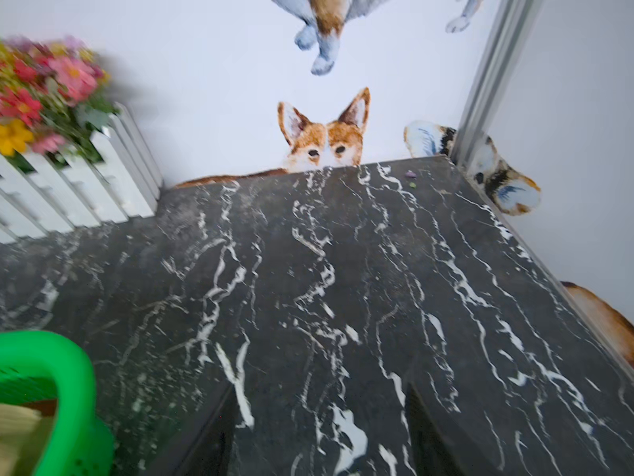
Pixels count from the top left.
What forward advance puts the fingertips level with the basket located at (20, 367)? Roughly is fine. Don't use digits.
six centimetres
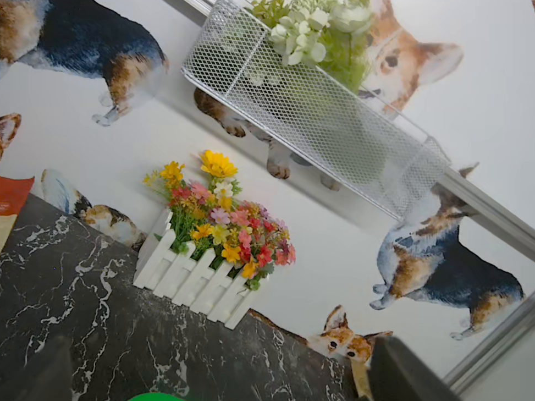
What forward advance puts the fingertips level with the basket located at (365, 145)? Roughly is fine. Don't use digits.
thirty-eight centimetres
